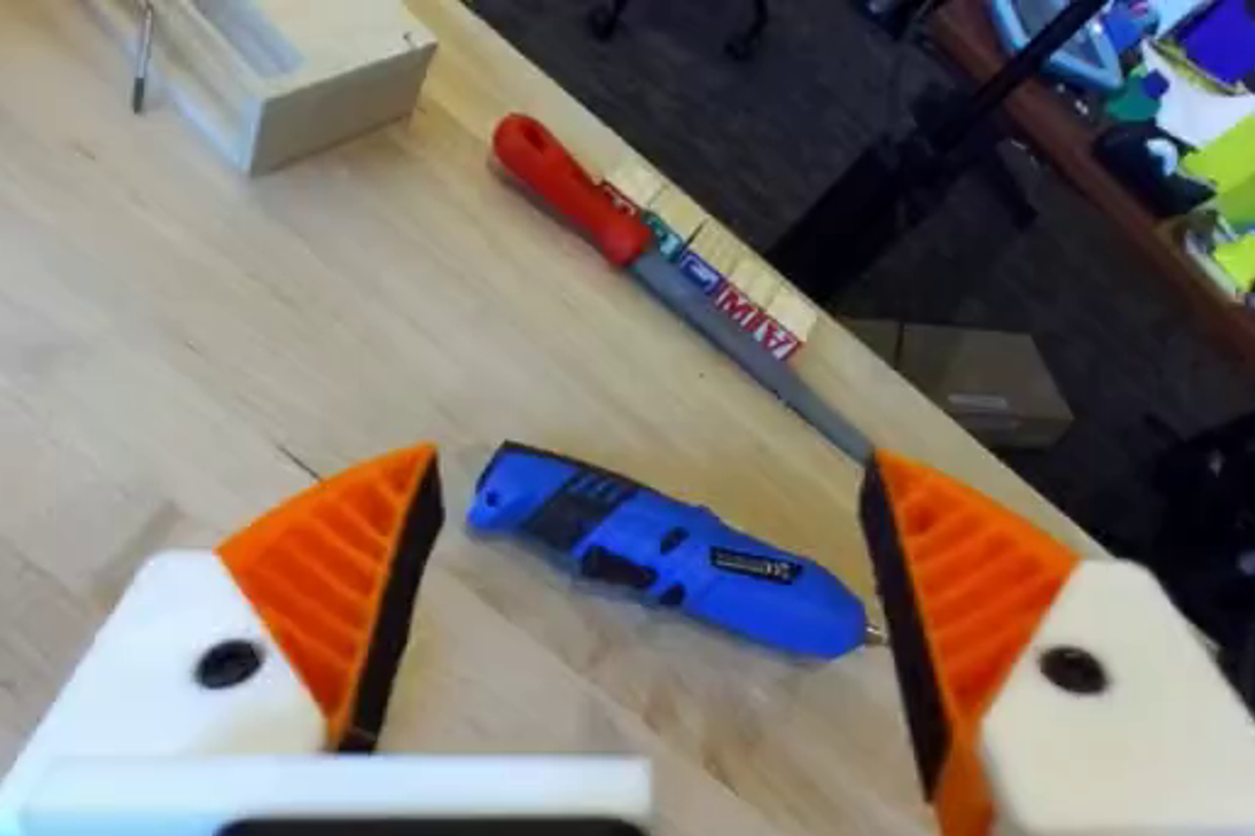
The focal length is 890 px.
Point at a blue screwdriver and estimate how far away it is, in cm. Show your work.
Pixel: (671, 559)
Endpoints: (476, 479), (865, 628)
Span in pixels = sqrt((865 - 476)^2 + (628 - 479)^2) = 417 px
Actual span ≈ 19.8 cm
Depth = focal length * actual span / span in pixels = 890 * 19.8 / 417 = 42.3 cm
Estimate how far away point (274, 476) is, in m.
0.366
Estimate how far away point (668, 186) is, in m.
0.534
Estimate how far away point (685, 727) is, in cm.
40.3
